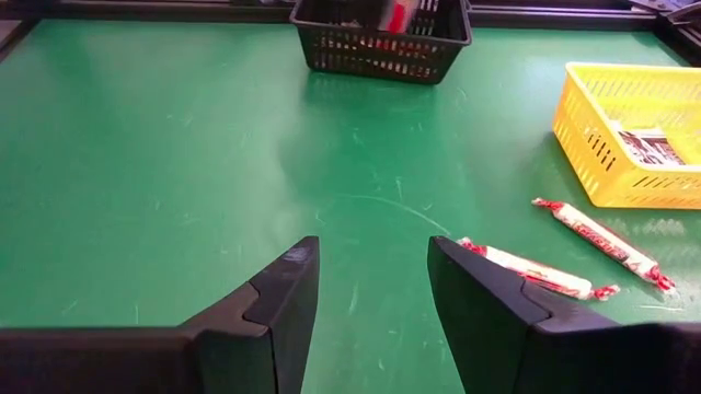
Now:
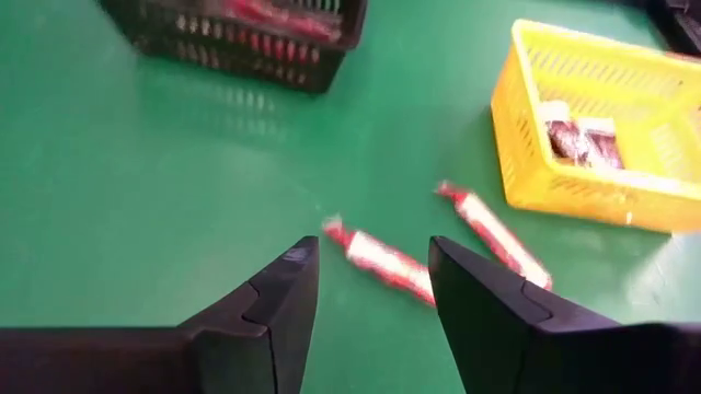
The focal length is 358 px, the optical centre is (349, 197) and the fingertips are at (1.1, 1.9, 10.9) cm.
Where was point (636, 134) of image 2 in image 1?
[684, 134]
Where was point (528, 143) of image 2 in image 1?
[607, 153]
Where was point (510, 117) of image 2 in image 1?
[580, 136]
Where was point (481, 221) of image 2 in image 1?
[580, 222]
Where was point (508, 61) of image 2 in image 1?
[567, 92]
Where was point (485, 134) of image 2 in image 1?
[556, 154]
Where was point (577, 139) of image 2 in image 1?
[641, 144]
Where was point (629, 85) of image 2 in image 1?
[670, 96]
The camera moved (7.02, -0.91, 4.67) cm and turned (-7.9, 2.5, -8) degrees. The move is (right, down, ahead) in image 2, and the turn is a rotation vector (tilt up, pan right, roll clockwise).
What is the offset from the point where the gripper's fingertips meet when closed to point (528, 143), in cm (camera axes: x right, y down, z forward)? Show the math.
Same point in image 1: (607, 153)
Lens distortion: small
Without the rotation = (607, 153) rotated by (7.9, -2.5, 8) degrees = (596, 139)
Disparity in x = 596 - 528 = 68 px
Pixels from centre = 596 - 349 = 247 px
Depth = (focal length * move right - pixels from centre * move ahead) / disparity = (358 * 7.02 - 247 * 4.67) / 68 = (2513.16 - 1153.49) / 68 = 1359.67 / 68 = 20.0 cm
Right of the camera = (x - centre x) * depth / focal length = (528 - 349) * 20.0 / 358 = 10.0 cm
Down from the camera = (y - centre y) * depth / focal length = (143 - 197) * 20.0 / 358 = -3.0 cm
Offset = (right, down, depth) - fingertips = (10.0, -3.0, 20.0) - (1.1, 1.9, 10.9) = (8.9, -4.9, 9.1) cm
Between the fingers? no
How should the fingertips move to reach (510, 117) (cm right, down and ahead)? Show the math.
Same point in image 1: (580, 136)
Lens distortion: small
Without the rotation = (580, 136) rotated by (7.9, -2.5, 8) degrees = (574, 118)
Disparity in x = 574 - 510 = 64 px
Pixels from centre = 574 - 349 = 225 px
Depth = (focal length * move right - pixels from centre * move ahead) / disparity = (358 * 7.02 - 225 * 4.67) / 64 = (2513.16 - 1050.75) / 64 = 1462.41 / 64 = 22.9 cm
Right of the camera = (x - centre x) * depth / focal length = (510 - 349) * 22.9 / 358 = 10.3 cm
Down from the camera = (y - centre y) * depth / focal length = (117 - 197) * 22.9 / 358 = -5.1 cm
Offset = (right, down, depth) - fingertips = (10.3, -5.1, 22.9) - (1.1, 1.9, 10.9) = (9.2, -7.0, 12.0) cm
Between the fingers? no
